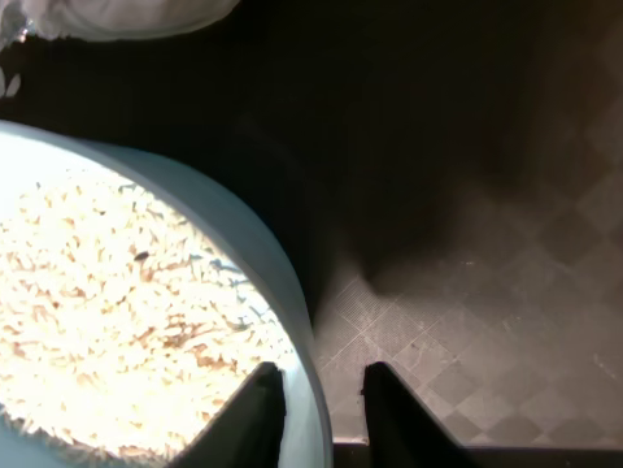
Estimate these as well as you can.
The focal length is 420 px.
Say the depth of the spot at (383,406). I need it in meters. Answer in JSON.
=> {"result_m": 0.072}
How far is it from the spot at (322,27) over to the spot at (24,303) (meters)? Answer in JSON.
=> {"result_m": 0.110}
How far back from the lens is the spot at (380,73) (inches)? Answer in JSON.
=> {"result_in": 3.8}
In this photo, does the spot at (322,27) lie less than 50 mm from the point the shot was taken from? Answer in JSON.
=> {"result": false}
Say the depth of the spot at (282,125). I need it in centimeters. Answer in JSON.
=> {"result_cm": 10.5}
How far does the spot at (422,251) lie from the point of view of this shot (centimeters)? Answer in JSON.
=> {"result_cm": 11.0}
